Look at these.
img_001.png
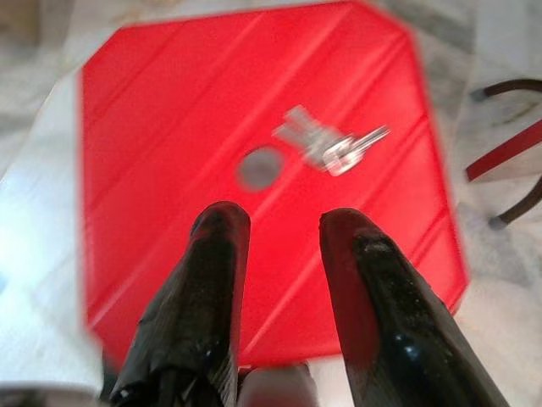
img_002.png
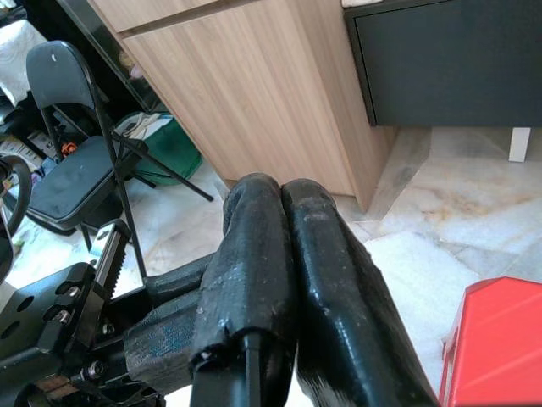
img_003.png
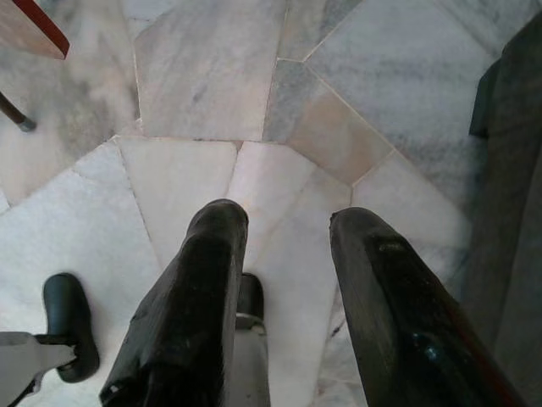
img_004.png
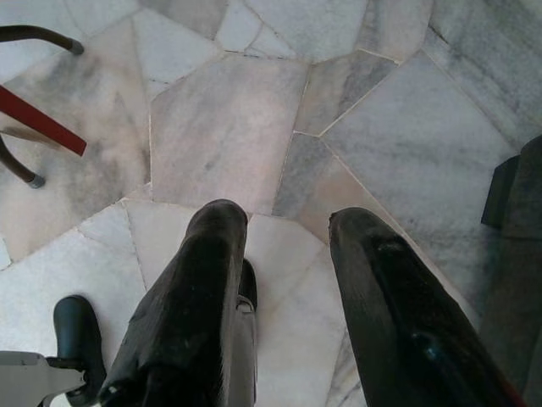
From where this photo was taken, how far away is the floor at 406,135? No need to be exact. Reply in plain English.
Estimated at 27 inches.
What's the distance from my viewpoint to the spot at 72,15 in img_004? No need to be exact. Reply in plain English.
Around 27 inches.
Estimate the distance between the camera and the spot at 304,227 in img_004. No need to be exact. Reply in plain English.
About 26 inches from the camera.
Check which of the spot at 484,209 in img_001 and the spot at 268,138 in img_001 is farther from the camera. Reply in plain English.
I'd go with the spot at 484,209 in img_001.
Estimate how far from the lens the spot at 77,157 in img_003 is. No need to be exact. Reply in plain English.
I'd estimate 26 inches.
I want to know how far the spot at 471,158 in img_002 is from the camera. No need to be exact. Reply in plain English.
About 42 inches from the camera.
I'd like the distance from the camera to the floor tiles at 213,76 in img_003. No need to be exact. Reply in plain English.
Around 26 inches.
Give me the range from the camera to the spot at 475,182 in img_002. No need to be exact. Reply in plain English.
Roughly 39 inches.
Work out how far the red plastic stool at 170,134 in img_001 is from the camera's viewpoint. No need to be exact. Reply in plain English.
10 inches or so.
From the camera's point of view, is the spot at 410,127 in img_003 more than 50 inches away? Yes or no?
No.
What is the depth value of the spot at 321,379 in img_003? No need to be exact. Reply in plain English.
It's 26 inches away.
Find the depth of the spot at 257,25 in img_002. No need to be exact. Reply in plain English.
It's roughly 28 inches from the lens.
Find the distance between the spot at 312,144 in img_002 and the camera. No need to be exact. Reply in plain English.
It's roughly 37 inches from the lens.
